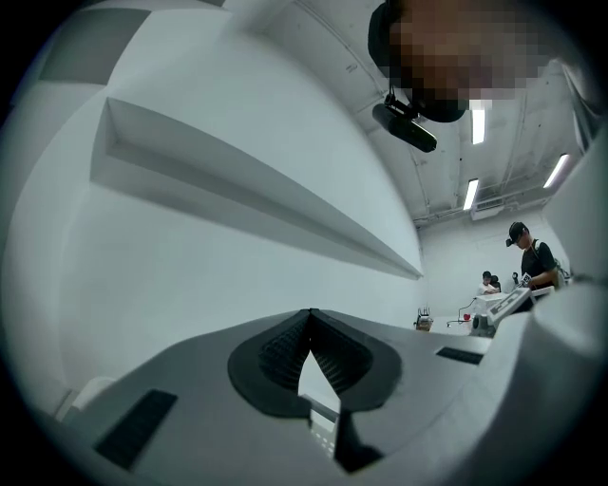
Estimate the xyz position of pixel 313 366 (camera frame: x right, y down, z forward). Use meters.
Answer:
(0.032, 0.524, 0.483)

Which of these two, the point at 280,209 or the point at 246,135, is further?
the point at 280,209

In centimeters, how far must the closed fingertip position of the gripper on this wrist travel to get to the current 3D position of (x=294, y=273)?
43.1

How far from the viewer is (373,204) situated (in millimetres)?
876

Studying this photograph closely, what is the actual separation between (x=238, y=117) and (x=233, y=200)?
0.801 ft

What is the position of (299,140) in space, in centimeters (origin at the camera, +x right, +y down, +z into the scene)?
(-2.3, -36.4, 45.3)

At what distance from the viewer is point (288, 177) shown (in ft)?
1.266

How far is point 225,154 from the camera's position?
0.299 m

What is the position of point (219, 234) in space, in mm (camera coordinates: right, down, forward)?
(-245, -18, 372)

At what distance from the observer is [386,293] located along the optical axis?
3.947ft

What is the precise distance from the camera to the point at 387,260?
4.483 feet

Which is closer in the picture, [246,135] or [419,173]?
[246,135]

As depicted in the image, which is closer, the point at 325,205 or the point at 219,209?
the point at 219,209

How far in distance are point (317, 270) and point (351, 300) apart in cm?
32.7

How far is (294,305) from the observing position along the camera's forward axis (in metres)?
0.501

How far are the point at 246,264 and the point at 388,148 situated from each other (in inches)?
92.29

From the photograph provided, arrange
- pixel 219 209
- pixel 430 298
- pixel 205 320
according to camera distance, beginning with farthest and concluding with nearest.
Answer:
pixel 430 298, pixel 219 209, pixel 205 320

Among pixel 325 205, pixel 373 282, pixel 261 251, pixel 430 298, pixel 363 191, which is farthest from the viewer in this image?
pixel 430 298

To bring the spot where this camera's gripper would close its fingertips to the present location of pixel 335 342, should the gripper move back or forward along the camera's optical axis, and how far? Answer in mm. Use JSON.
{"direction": "back", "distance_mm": 38}

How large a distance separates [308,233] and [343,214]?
17.0 cm

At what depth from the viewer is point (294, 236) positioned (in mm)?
566

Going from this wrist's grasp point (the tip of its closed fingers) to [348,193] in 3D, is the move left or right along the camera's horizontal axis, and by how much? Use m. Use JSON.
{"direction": "right", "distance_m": 0.186}

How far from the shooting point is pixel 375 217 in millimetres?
843

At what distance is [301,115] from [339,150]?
28.3 centimetres

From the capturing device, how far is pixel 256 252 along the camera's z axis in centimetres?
44.2

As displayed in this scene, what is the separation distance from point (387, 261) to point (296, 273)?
120.0cm

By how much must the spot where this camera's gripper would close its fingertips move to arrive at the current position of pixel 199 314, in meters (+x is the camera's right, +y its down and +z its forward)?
(-0.277, 0.134, 0.182)
